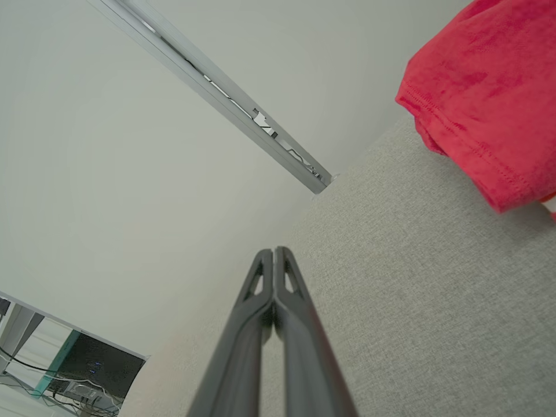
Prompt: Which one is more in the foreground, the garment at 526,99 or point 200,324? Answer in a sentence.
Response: Between the garment at 526,99 and point 200,324, the one closer to the camera is the garment at 526,99.

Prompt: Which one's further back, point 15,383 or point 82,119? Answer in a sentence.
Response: Between point 15,383 and point 82,119, the more distant from the lens is point 15,383.

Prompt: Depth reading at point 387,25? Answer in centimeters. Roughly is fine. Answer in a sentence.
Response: The z-distance from the camera to point 387,25 is 62 cm.

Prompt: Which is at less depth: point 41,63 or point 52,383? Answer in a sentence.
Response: From the camera's viewpoint, the closer of point 41,63 and point 52,383 is point 41,63.

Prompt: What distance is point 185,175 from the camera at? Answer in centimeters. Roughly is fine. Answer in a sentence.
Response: Relative to the camera, point 185,175 sits at a depth of 77 cm.

